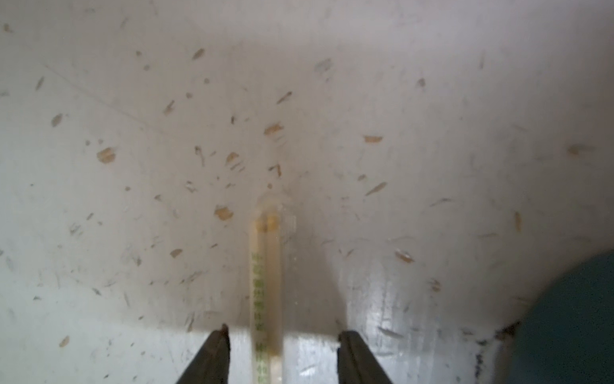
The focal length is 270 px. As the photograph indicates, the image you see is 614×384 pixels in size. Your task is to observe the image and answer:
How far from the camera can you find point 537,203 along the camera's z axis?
93 millimetres

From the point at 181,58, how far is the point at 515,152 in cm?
11.0

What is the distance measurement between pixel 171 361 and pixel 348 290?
0.251 feet

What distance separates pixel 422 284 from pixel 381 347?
0.03 m

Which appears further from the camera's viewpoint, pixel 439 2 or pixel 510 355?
pixel 510 355

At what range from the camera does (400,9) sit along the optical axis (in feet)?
0.27

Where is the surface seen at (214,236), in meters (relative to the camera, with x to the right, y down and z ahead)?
(-0.034, 0.015, 0.094)

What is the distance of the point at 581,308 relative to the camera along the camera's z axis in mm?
96

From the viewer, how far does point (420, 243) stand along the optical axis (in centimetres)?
9.5

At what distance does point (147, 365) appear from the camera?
104mm

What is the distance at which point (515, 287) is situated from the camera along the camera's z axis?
9.9cm

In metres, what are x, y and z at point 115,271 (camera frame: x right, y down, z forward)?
(-0.074, 0.028, 0.096)

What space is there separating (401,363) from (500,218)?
0.199 ft

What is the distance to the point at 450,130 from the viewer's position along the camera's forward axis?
0.290ft

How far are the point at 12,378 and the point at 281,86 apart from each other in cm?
16.3

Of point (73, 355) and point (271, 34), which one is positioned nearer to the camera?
point (271, 34)

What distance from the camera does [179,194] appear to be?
9.1cm

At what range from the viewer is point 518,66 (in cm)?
8.5

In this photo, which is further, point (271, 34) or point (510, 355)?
point (510, 355)

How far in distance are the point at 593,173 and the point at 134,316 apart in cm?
16.6

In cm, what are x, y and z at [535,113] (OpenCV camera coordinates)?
(6.9, -2.2, 8.8)
